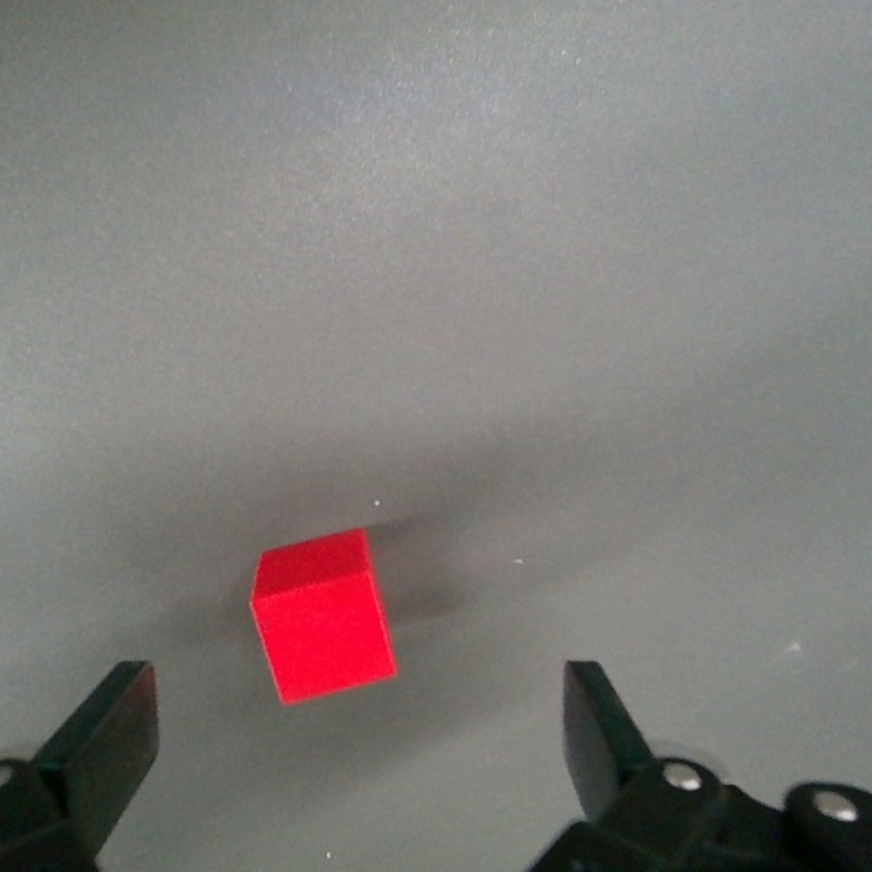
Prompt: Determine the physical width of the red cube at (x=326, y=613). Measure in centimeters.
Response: 3.6 centimetres

